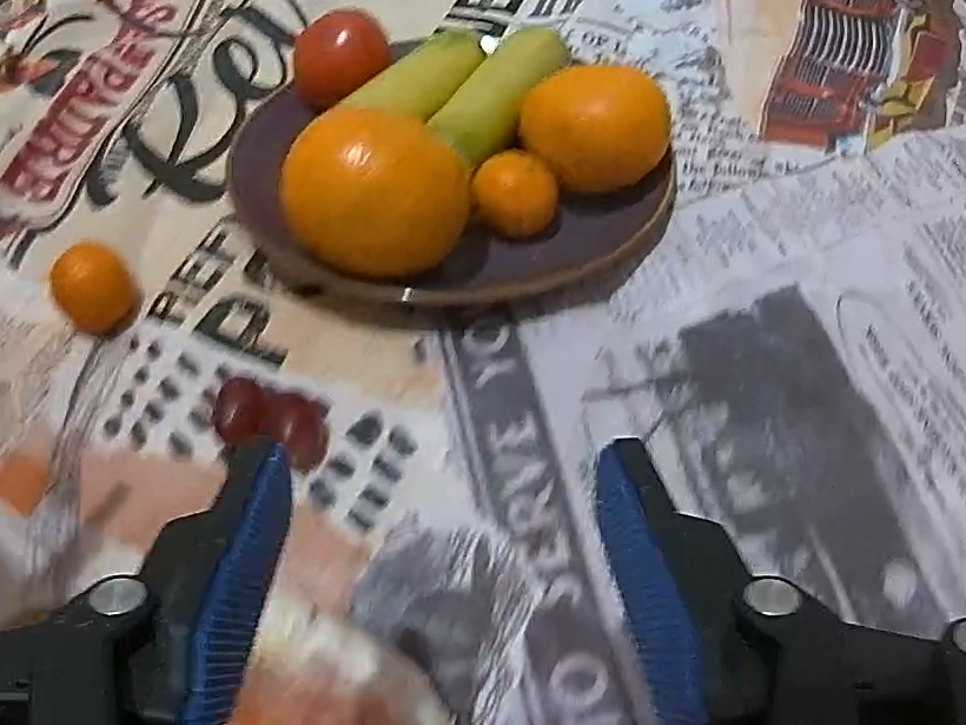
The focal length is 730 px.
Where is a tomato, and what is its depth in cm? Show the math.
Position in the image: (344, 50)
Endpoints: (294, 85), (378, 24)
Size in the image = √((378 - 294)² + (85 - 24)²) = 104 px
Actual size ≈ 4.8 cm
Depth = focal length · actual size / size in the image = 730 · 4.8 / 104 = 33.7 cm
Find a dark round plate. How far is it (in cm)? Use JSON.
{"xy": [593, 236], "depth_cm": 27.6}
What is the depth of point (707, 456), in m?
0.217
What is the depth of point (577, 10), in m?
0.400
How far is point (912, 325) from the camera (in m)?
0.233
